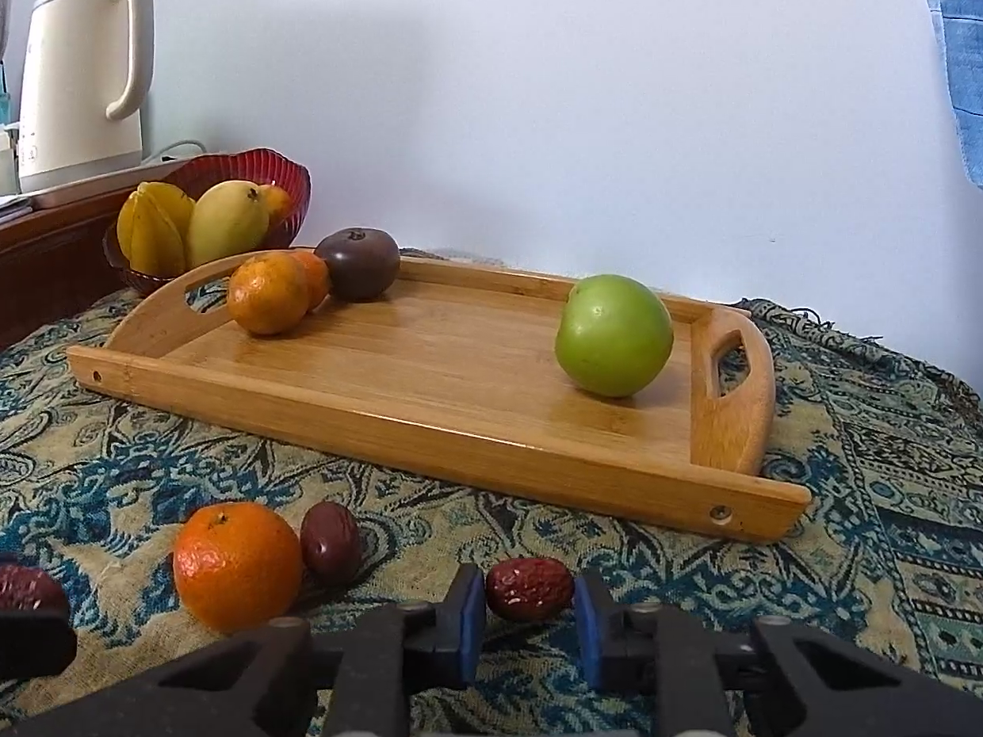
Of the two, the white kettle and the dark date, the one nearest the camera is the dark date.
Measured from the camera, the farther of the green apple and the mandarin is the mandarin.
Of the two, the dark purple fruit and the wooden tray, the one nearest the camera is the wooden tray.
